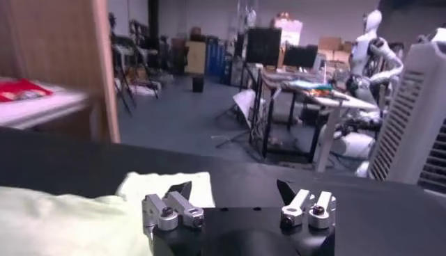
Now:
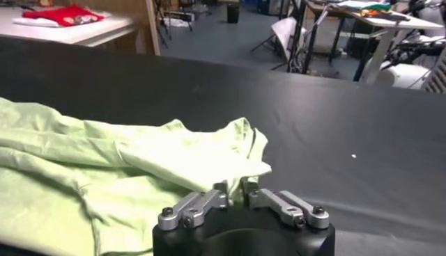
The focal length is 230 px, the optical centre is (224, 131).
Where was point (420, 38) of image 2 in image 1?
[360, 113]
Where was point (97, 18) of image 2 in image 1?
[46, 93]
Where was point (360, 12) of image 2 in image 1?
[308, 91]
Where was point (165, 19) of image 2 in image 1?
[131, 88]
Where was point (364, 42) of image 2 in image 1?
[316, 112]
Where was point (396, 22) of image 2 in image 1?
[339, 102]
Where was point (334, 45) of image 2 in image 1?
[290, 114]
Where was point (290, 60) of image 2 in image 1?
[251, 129]
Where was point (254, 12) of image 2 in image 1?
[218, 82]
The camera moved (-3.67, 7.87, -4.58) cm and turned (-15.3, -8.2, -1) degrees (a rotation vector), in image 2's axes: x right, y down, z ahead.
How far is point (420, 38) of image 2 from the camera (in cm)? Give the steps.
Same point in image 1: (360, 113)
Lens distortion: small
With the camera's turn undone = (360, 113) rotated by (15.3, 8.2, 1) degrees = (421, 46)
Shift in y = 46 - 38 = 8 px, too small to triangulate
Depth by eye: about 158.2 cm
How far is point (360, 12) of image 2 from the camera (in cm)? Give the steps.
Same point in image 1: (308, 91)
Lens distortion: small
With the camera's turn undone = (308, 91) rotated by (15.3, 8.2, 1) degrees = (359, 19)
Shift in y = 19 - 12 = 7 px, too small to triangulate
Depth by eye: about 145.1 cm
